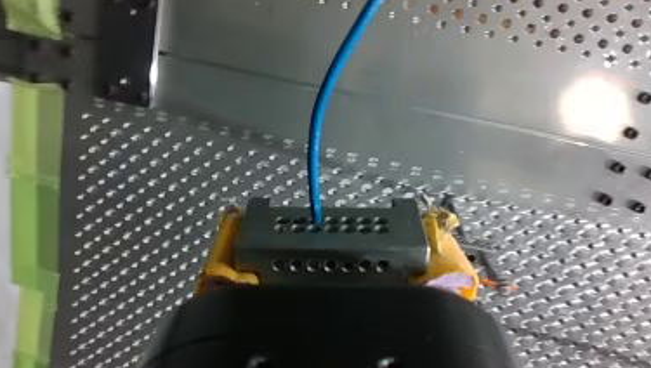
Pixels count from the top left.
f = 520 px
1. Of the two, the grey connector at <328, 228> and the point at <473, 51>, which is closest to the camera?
Pretty sure it's the grey connector at <328, 228>.
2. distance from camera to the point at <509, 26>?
I'd say 431 millimeters.
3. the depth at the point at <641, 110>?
Maybe 436 millimeters.
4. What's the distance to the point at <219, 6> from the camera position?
About 452 millimeters.
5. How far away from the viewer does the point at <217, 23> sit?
Depth: 456 millimeters.
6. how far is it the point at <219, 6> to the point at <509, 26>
roughly 244 millimeters
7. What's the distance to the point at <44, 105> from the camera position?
494 millimeters from the camera.
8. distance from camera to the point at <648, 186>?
That's 454 millimeters.
